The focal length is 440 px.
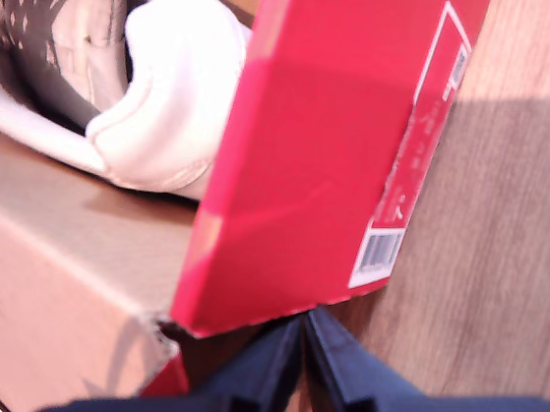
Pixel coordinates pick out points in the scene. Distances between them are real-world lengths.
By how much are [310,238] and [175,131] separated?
6.0 centimetres

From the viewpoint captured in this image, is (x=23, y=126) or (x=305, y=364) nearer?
(x=305, y=364)

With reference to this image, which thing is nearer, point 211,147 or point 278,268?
point 278,268

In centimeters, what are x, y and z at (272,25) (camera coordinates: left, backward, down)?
(0.0, -7.7, -3.1)

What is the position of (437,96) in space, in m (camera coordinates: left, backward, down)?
(-0.051, -0.139, -0.034)

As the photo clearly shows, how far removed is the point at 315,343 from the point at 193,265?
3.7cm

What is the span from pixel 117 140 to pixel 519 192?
0.435 feet

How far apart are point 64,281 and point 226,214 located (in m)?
0.051

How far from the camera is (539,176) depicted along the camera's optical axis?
5.82 inches

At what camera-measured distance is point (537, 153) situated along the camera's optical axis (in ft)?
0.487

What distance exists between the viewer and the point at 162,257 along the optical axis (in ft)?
0.388

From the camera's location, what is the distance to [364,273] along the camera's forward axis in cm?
14.2

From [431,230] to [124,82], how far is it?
0.152m

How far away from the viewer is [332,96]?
3.68 inches

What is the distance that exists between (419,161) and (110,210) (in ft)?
0.335

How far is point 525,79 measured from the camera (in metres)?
0.152

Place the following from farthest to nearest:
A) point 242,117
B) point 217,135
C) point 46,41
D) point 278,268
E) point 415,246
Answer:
point 46,41 > point 415,246 > point 217,135 > point 278,268 > point 242,117

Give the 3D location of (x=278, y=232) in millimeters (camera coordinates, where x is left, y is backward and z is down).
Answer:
(-1, -96, 6)

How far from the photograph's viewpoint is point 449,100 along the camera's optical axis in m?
0.151

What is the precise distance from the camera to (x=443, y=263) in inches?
6.42

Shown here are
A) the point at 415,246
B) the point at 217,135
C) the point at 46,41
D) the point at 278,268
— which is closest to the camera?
the point at 278,268

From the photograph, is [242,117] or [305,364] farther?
[305,364]

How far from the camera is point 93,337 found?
10.3 centimetres
